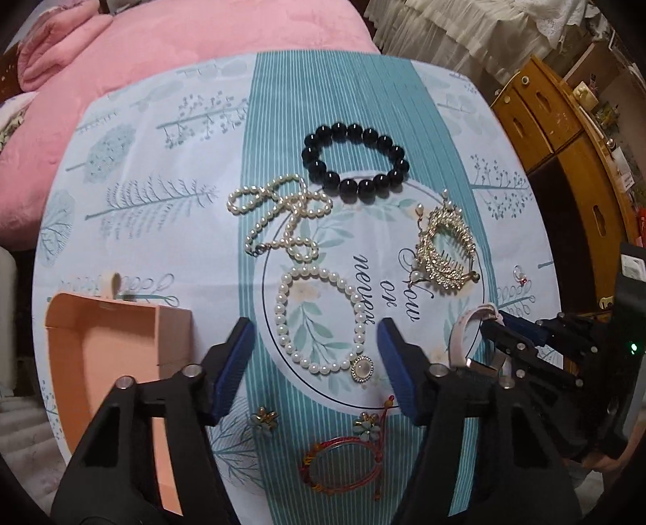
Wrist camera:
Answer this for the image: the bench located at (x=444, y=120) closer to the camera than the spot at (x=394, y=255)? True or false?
false

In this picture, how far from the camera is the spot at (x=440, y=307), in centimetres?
Its depth is about 18.6 centimetres.

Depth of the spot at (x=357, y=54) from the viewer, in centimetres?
27.2 centimetres.

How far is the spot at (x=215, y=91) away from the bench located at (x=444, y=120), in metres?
It's about 0.282 metres.

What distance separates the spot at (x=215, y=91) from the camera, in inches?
Roughly 9.0 inches from the viewpoint.

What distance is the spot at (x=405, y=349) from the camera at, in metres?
I'd estimate 0.091 metres.

